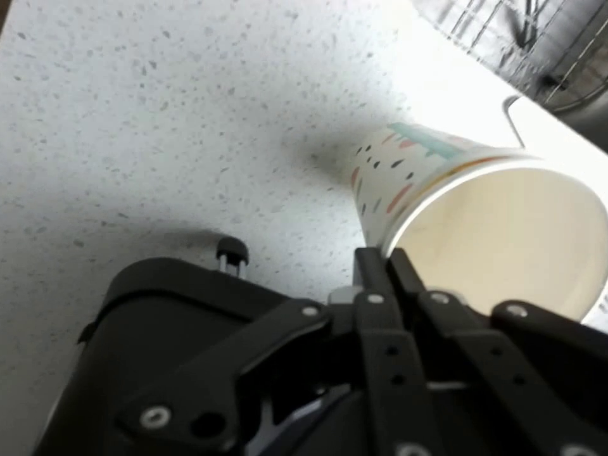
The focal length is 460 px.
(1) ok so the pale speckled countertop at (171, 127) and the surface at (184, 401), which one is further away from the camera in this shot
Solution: The pale speckled countertop at (171, 127).
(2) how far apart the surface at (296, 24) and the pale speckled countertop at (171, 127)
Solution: Roughly 8.7 cm.
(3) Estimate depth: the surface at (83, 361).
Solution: Roughly 17.9 cm.
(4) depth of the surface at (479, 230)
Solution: Roughly 21.9 cm.
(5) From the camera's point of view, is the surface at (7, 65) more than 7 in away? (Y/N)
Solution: Y.
